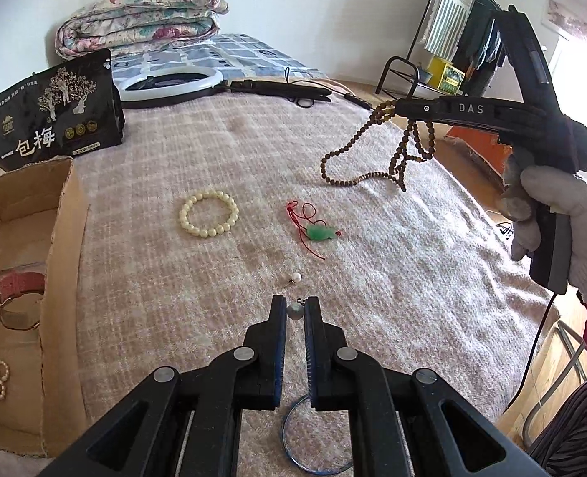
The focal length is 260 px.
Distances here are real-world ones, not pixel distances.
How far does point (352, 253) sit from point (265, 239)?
0.285 ft

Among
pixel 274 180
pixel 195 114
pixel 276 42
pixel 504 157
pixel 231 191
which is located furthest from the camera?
pixel 276 42

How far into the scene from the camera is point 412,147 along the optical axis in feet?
1.453

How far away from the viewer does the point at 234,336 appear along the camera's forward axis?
0.179m

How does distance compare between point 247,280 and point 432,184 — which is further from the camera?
point 432,184

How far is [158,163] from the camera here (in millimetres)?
279

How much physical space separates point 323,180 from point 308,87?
0.297 meters

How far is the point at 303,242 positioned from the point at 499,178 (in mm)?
1682

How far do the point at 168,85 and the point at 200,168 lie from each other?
342 mm

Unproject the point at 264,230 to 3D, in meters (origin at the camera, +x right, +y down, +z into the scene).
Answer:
(-0.028, -0.008, 0.247)

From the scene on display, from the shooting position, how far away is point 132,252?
201 mm

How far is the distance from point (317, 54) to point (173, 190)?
183.8cm

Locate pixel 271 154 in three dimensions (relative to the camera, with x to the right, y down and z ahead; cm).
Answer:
(-2.8, -11.1, 32.8)

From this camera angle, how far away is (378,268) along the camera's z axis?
0.251 m

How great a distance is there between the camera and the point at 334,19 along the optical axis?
132.1 centimetres

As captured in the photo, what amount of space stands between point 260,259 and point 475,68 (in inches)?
96.16

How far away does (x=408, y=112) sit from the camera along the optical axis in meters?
0.204

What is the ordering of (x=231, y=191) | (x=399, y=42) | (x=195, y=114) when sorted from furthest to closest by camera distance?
(x=399, y=42), (x=195, y=114), (x=231, y=191)

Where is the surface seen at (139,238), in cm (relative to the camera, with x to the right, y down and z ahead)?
(-14.4, 0.0, 21.1)

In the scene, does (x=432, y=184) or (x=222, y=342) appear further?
(x=432, y=184)

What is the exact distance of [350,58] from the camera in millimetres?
1644

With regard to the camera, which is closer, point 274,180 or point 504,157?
point 274,180

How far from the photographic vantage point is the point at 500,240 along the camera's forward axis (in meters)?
0.335
